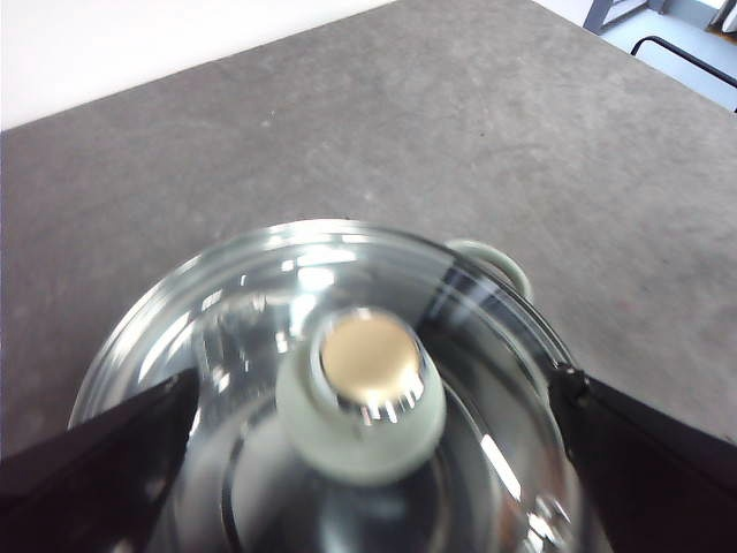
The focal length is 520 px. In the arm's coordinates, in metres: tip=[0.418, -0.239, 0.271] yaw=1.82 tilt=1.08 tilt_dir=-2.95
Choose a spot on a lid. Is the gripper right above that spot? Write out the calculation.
Lid: at (372, 417)
Spot straight below the gripper: below the picture
Gap right in the picture ≈ 0.006 m
Gap up in the picture ≈ 0.024 m
Picture right, in the arm's axes = (cos(yaw), sin(yaw)) = (cos(1.82), sin(1.82)) = (-0.247, 0.969)
Picture up, in the arm's axes = (-sin(yaw), cos(yaw)) = (-0.969, -0.247)
Move = gap right × picture right + gap up × picture up = 0.006 × (-0.247, 0.969) + 0.024 × (-0.969, -0.247) = (-0.025, 0.000) m
New position = tip + move = (0.418, -0.239) + (-0.025, 0.000) = (0.393, -0.239) m
Length of the move = √((-0.025)² + 0.000²) = 0.025 m
Lined up (within 0.02 m)? 0.025 ≥ 0.02, so no
